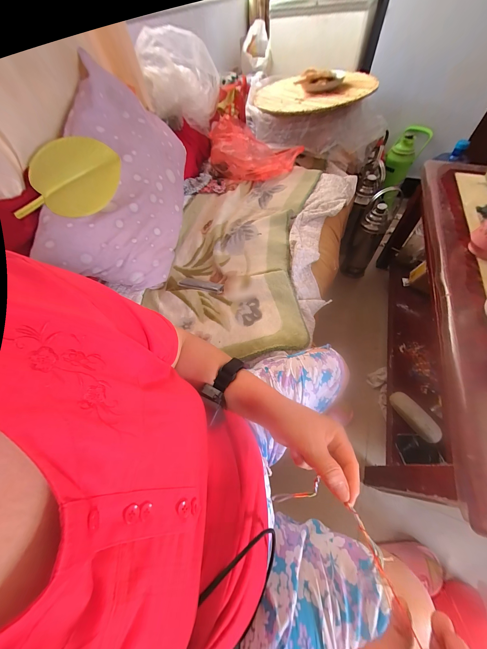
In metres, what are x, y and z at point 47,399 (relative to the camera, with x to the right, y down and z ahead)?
(-0.139, 0.053, 0.160)

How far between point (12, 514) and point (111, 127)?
0.951 metres

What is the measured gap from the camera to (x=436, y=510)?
0.750m

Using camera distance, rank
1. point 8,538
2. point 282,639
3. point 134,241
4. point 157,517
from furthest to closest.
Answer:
point 134,241 → point 282,639 → point 157,517 → point 8,538

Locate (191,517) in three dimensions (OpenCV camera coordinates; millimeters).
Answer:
(-52, 192, 223)

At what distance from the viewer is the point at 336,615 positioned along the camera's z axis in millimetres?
302

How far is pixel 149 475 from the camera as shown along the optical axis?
0.690 feet

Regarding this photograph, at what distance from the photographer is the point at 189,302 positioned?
0.672m

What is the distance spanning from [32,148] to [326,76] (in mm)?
1115

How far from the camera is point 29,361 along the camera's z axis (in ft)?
0.518

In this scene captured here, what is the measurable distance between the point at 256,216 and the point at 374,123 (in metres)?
0.781

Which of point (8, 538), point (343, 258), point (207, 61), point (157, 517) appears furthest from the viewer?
point (343, 258)

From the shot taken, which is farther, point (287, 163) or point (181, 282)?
point (287, 163)

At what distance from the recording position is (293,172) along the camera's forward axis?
0.918 m

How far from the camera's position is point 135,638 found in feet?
0.523

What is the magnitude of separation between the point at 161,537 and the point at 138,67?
131.4cm

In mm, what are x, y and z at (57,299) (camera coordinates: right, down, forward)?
(-147, -20, 177)

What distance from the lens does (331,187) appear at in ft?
2.825

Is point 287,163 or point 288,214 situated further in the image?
point 287,163

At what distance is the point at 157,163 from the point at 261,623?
104.3cm

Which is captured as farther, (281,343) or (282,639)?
(281,343)

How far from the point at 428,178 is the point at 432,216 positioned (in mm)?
227

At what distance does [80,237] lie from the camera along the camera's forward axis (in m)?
0.589
